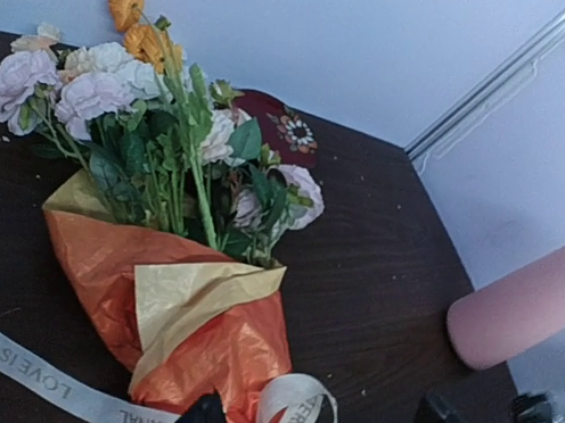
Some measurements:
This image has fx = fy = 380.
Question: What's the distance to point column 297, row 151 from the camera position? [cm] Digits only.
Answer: 54.7

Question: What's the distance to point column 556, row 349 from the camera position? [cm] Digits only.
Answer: 55.7

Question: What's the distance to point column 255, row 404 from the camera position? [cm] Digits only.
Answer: 24.6

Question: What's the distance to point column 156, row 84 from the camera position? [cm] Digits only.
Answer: 37.4

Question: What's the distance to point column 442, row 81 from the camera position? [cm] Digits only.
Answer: 68.4

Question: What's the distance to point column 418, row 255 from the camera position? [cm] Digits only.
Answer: 60.4

